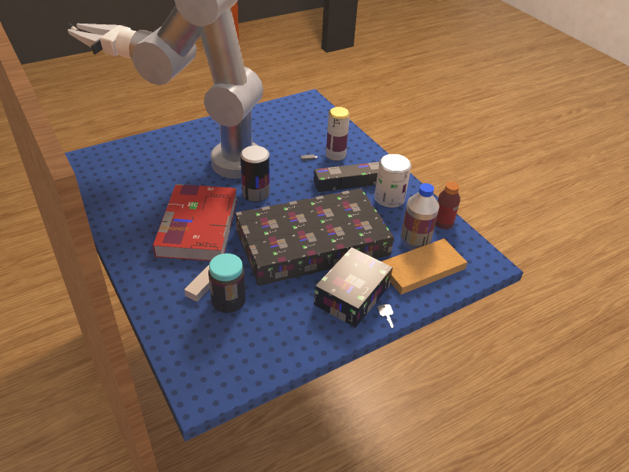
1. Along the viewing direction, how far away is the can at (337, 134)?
The depth is 1.51 metres.
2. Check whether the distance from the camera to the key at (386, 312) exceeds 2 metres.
no
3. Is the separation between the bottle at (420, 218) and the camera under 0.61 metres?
no
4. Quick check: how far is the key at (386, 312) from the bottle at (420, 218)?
Close to 0.22 metres.
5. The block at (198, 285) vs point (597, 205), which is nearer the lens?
The block at (198, 285), I think.
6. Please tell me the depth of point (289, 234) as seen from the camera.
Roughly 1.27 metres.
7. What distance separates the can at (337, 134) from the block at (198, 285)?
I get 0.55 metres.
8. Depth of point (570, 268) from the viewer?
Somewhere near 2.31 metres.
